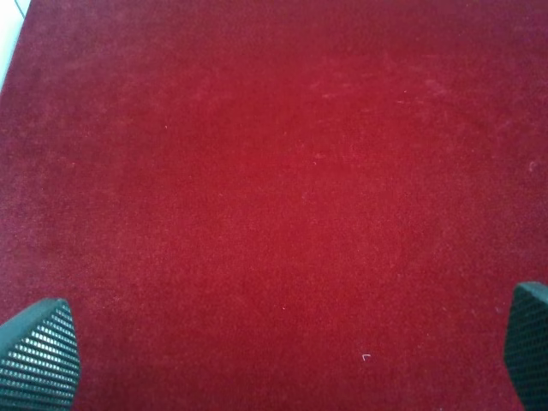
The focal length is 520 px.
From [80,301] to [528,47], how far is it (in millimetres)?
469

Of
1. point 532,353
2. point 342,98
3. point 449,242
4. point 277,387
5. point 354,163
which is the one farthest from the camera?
point 342,98

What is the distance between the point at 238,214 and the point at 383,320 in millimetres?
141

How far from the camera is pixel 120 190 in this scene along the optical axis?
17.49 inches

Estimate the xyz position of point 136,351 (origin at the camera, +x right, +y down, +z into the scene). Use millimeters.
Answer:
(-98, 101, 368)

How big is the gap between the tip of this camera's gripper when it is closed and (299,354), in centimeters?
25.2

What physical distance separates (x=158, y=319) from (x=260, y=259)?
0.284 ft

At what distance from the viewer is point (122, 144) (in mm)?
472

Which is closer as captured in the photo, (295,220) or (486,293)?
(486,293)

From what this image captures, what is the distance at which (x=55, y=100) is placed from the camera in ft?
1.660

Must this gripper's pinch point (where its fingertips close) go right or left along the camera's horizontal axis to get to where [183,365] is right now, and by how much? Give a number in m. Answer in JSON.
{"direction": "left", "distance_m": 0.068}

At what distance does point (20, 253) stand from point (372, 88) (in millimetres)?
338

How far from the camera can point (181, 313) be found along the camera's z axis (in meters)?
0.381

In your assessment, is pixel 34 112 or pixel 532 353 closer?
pixel 532 353

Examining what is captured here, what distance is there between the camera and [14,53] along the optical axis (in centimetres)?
54.7

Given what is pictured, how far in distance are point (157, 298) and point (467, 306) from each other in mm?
225

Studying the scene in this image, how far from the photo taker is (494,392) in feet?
1.119

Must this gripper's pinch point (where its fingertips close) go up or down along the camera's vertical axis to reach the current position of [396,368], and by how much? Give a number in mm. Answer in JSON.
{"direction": "down", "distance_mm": 81}

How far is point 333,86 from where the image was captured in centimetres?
49.9

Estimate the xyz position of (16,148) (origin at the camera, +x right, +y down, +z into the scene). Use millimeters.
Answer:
(-234, -52, 475)

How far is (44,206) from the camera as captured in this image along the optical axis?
1.439 ft

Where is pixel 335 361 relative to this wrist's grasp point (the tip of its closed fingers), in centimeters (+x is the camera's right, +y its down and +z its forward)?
(3.6, 7.8, 23.7)

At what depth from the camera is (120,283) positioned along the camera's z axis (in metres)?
0.397

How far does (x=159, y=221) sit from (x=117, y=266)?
0.160ft

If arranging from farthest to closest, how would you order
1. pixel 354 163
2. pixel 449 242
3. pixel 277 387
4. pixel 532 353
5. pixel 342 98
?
pixel 342 98 > pixel 354 163 > pixel 449 242 > pixel 277 387 > pixel 532 353

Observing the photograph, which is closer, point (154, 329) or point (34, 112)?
point (154, 329)

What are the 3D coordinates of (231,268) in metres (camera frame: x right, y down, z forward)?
(-0.035, 0.047, 0.399)
